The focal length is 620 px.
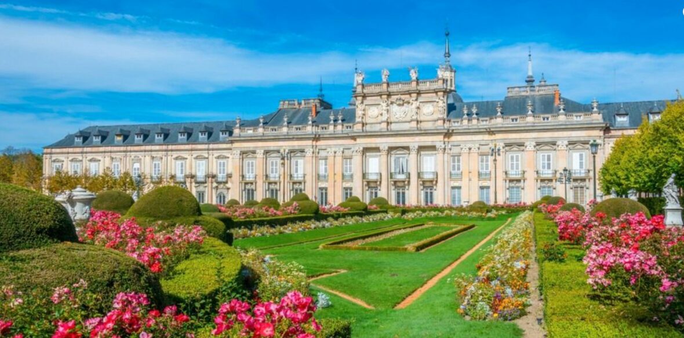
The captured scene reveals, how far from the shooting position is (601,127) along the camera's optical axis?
47.8 meters

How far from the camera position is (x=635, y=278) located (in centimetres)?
850

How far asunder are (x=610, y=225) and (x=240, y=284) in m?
8.83

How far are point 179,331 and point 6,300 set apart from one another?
5.41ft

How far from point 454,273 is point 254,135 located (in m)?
44.4

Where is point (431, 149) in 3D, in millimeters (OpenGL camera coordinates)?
(7692, 1643, -53125)

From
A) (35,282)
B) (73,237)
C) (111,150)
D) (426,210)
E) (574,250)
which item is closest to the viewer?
(35,282)

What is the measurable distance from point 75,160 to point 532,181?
45424mm

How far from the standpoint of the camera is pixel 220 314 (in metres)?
5.21

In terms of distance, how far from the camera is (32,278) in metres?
6.17

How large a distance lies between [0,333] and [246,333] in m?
1.94

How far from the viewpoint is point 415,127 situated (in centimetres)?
5303

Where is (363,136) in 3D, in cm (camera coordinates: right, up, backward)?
(186, 286, -5447)

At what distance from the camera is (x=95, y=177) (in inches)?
2052

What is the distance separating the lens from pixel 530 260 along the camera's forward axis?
15.2 meters

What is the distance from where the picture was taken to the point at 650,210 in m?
32.3

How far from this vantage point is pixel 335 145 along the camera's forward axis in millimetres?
55625

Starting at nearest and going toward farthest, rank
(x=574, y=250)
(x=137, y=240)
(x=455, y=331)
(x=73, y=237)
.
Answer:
1. (x=73, y=237)
2. (x=455, y=331)
3. (x=137, y=240)
4. (x=574, y=250)

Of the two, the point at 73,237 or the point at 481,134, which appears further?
the point at 481,134

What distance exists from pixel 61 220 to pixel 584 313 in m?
6.48

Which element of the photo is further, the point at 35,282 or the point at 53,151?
the point at 53,151

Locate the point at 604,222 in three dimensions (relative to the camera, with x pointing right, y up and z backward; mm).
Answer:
(6752, -1388, -15922)

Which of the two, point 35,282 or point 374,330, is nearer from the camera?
point 35,282
